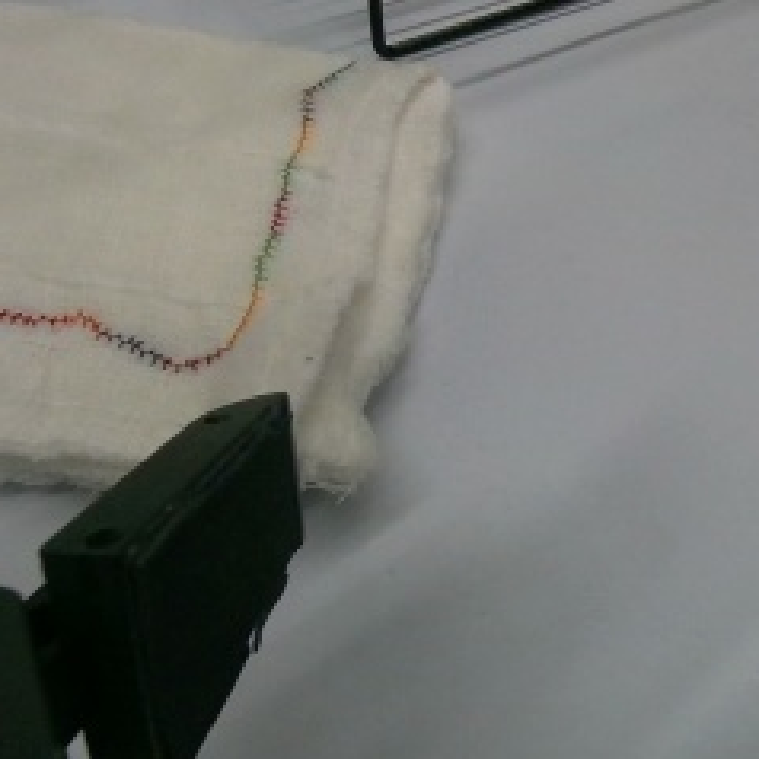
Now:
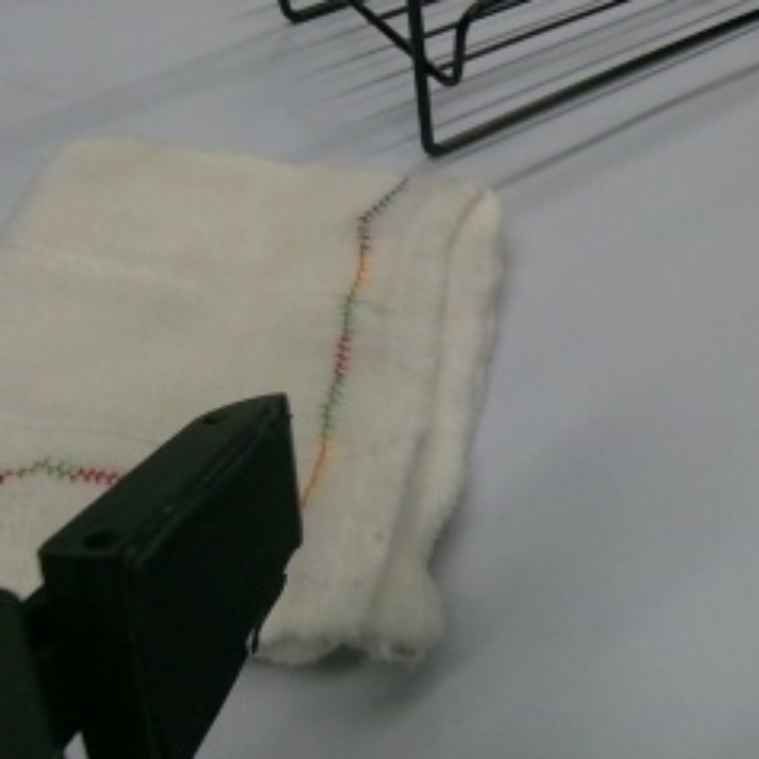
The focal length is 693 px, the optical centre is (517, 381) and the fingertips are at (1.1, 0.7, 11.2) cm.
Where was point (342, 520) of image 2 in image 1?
[270, 349]
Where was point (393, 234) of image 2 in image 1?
[339, 108]
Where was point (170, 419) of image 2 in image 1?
[86, 260]
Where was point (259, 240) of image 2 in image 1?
[194, 105]
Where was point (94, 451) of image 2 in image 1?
out of view
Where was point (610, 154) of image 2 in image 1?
[564, 65]
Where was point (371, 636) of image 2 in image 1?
[299, 455]
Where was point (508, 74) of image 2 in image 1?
out of view
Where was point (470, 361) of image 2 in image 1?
[415, 231]
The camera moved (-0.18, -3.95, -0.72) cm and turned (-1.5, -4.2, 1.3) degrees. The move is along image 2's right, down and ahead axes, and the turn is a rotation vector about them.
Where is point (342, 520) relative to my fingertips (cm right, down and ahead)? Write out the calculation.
Same point in image 1: (270, 349)
Lens distortion: small
With the camera's turn undone = (270, 349) rotated by (1.5, 4.2, -1.3) degrees = (325, 337)
Shift in y = 337 - 520 = -183 px
Pixels from centre = 337 - 381 = -44 px
Depth = (focal length * move down - pixels from centre * move ahead) / shift = (693 * (-3.95) - (-44) * (-0.72)) / (-183) = (-2737.35 - 31.68) / (-183) = -2769.03 / (-183) = 15.1 cm
Right of the camera = (x - centre x) * depth / focal length = (342 - 517) * 15.1 / 693 = -3.8 cm
Down from the camera = (y - centre y) * depth / focal length = (520 - 381) * 15.1 / 693 = 3.0 cm
From the fingertips = (right, down, depth) - fingertips = (-3.8, 3.0, 15.1) - (1.1, 0.7, 11.2) = (-4.9, 2.3, 3.9) cm
If I closed now, would that point be between the fingertips? no
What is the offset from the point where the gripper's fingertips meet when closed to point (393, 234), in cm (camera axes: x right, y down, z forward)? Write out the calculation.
Same point in image 1: (339, 108)
Lens distortion: small
With the camera's turn undone = (339, 108) rotated by (1.5, 4.2, -1.3) degrees = (384, 95)
Shift in y = 95 - 234 = -139 px
Pixels from centre = 95 - 381 = -286 px
Depth = (focal length * move down - pixels from centre * move ahead) / shift = (693 * (-3.95) - (-286) * (-0.72)) / (-139) = (-2737.35 - 205.92) / (-139) = -2943.27 / (-139) = 21.2 cm
Right of the camera = (x - centre x) * depth / focal length = (393 - 517) * 21.2 / 693 = -3.8 cm
Down from the camera = (y - centre y) * depth / focal length = (234 - 381) * 21.2 / 693 = -4.5 cm
From the fingertips = (right, down, depth) - fingertips = (-3.8, -4.5, 21.2) - (1.1, 0.7, 11.2) = (-4.9, -5.2, 10.0) cm
If I closed now, would that point be between the fingertips? no
